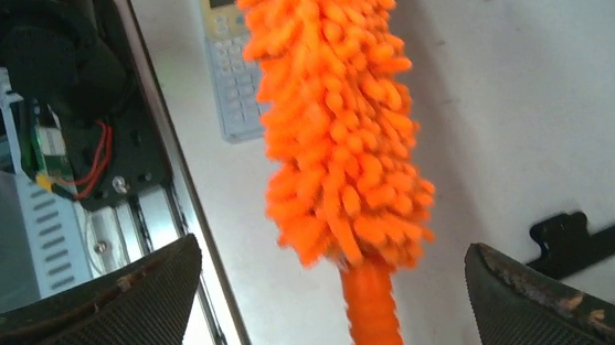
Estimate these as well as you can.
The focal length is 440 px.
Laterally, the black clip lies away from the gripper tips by 0.168 m to the right.
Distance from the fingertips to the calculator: 0.249 m.
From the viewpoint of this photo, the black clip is 0.312 m away.
